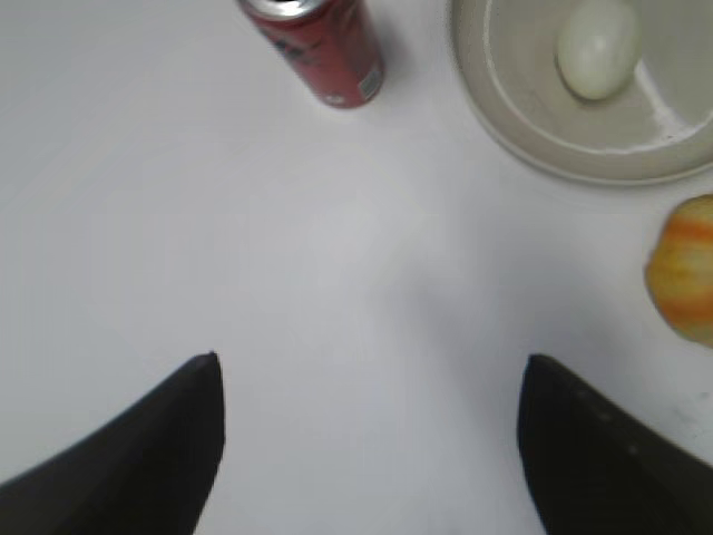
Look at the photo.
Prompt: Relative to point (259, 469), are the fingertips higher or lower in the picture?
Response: higher

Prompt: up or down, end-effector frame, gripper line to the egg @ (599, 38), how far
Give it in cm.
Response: up: 7.2

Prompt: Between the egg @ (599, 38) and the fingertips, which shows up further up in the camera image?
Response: the egg @ (599, 38)

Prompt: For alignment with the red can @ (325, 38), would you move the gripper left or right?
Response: left

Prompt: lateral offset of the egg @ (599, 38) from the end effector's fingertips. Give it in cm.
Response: right: 14.1

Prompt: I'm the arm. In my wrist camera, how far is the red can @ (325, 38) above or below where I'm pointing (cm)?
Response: up: 7.2

